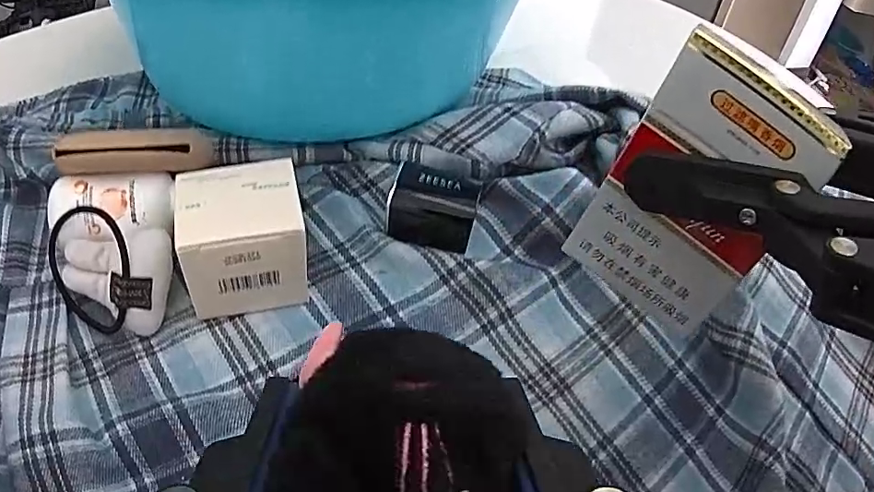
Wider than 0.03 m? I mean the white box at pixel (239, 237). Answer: yep
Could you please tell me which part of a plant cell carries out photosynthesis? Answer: The chloroplast
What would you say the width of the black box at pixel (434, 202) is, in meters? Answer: 0.040 m
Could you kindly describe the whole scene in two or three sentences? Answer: A blue and grey plaid cloth is spread over a white surface, with a large blue container at the back. On the left are a brown item, a white bottle, a small white item with a black loop and a pale box with a barcode, while a small black box sits near the middle. On the right, a black gripper is at a red and white carton with Chinese writing, and a fuzzy black object is at the bottom.
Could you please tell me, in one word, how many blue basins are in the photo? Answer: One
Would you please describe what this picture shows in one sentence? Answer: The picture shows a blue container, several boxes and other small items on and around a plaid cloth, with black gripper parts in view.
